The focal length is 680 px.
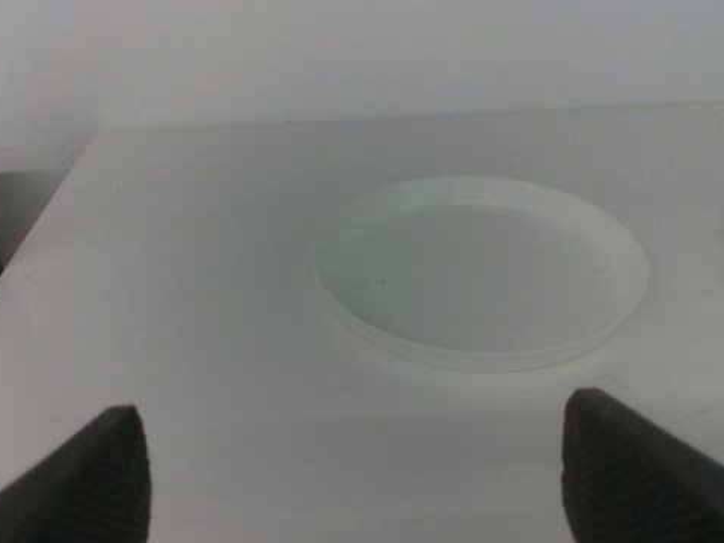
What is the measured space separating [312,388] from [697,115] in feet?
1.54

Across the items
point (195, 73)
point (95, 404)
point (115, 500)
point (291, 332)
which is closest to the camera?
point (115, 500)

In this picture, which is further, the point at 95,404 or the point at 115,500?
the point at 95,404

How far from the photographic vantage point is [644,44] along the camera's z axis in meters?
0.60

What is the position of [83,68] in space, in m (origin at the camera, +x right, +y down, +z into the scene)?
(-0.241, -0.176, 0.590)

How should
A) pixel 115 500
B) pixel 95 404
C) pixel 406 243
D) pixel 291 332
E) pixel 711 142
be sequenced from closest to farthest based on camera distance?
pixel 115 500
pixel 95 404
pixel 291 332
pixel 406 243
pixel 711 142

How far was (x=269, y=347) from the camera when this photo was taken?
358 millimetres

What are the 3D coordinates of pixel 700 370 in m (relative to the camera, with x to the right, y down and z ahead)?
(0.162, 0.047, 0.332)

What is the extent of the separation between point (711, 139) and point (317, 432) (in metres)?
0.44

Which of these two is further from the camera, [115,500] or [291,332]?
[291,332]

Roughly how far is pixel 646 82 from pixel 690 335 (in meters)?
0.34

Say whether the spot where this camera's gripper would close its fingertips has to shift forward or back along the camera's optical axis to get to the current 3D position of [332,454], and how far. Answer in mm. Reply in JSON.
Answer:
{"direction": "forward", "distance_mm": 175}

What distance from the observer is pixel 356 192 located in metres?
0.51

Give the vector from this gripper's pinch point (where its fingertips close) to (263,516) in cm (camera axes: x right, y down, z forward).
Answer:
(-4.0, 6.8, 15.0)

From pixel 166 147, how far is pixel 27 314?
0.812ft

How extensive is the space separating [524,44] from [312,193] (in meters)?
0.24

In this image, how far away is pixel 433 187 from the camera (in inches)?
18.61

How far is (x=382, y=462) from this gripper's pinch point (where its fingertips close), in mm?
179

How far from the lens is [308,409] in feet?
1.04

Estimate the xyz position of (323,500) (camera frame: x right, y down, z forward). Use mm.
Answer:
(-16, 92, 275)

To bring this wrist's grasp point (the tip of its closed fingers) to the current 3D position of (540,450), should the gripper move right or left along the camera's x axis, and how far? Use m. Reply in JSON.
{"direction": "right", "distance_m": 0.075}

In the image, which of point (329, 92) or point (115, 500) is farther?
point (329, 92)

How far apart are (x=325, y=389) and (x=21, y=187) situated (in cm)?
46.6

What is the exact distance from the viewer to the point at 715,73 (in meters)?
0.62

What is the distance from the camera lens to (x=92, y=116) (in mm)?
614

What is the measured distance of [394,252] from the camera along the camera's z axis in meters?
0.43

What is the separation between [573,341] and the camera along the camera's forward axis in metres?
0.33
